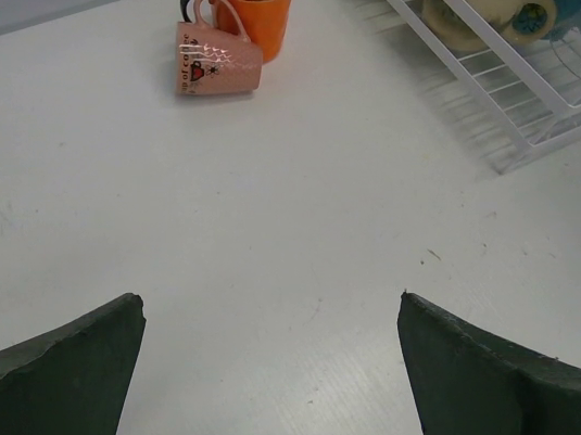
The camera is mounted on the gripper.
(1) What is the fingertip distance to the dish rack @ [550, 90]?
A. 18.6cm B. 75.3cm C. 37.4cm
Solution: C.
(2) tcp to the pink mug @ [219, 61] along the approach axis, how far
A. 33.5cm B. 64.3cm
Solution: A.
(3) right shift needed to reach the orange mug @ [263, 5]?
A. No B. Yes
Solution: A.
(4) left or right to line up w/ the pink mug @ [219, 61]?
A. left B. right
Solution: A.
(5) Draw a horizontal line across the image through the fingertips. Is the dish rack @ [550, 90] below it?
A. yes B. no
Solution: B.
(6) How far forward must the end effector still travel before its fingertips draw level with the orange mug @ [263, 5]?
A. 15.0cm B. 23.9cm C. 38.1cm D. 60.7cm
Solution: C.
